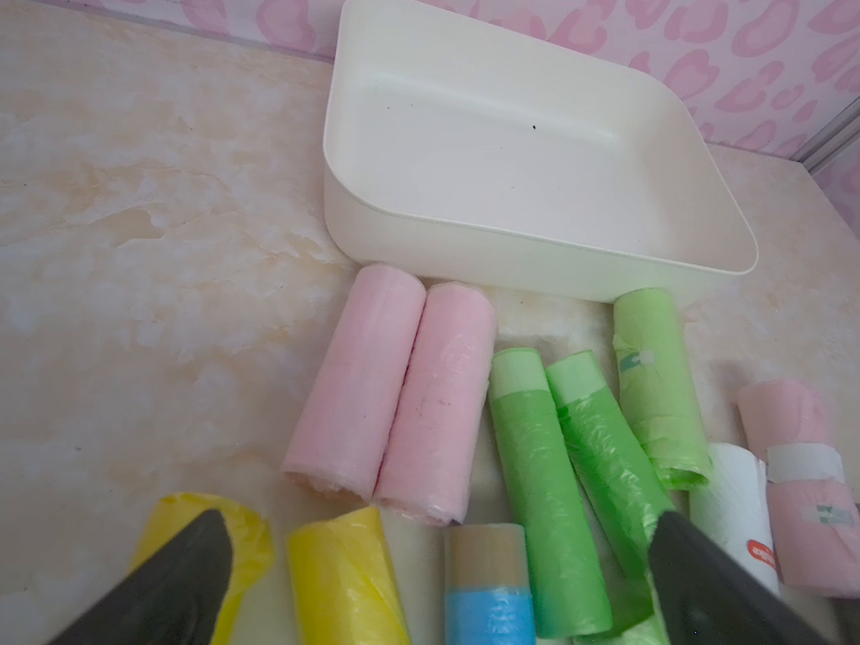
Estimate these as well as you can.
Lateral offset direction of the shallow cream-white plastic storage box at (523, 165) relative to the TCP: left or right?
Right.
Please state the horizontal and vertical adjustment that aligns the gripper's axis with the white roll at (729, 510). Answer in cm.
Right by 18.0cm / down by 14.7cm.
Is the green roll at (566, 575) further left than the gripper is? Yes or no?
No.
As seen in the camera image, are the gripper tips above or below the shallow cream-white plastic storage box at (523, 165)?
Below.
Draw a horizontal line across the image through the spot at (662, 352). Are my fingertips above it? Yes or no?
No.
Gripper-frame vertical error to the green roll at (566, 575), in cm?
Down by 13.4cm.
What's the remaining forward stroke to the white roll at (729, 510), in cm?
~11.8cm.
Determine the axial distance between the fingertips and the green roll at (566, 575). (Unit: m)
~0.073m.
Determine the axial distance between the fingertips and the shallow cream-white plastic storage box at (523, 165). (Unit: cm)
~38.9cm.
